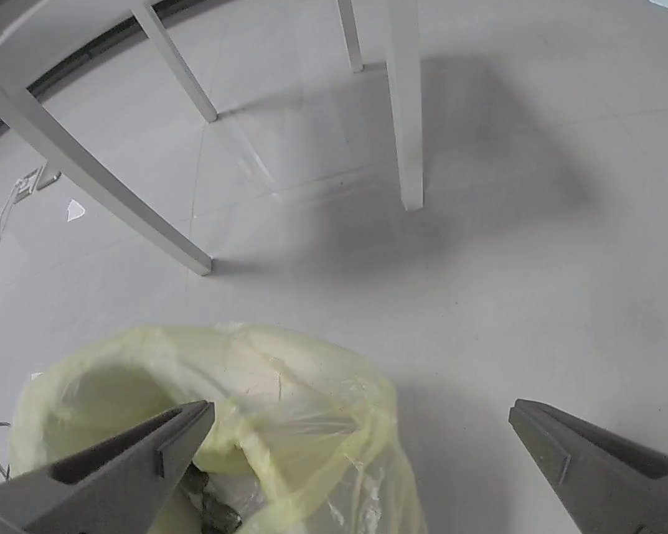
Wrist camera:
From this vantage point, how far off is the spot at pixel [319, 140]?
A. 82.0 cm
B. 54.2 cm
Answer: B
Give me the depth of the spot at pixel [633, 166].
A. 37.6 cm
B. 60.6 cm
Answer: A
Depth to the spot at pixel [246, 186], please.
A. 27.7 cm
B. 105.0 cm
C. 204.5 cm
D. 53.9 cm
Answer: D
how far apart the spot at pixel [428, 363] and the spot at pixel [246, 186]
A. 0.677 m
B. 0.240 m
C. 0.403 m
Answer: C
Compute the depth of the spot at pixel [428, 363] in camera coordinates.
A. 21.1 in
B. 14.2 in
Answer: B
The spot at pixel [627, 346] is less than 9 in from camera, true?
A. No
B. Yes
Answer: A
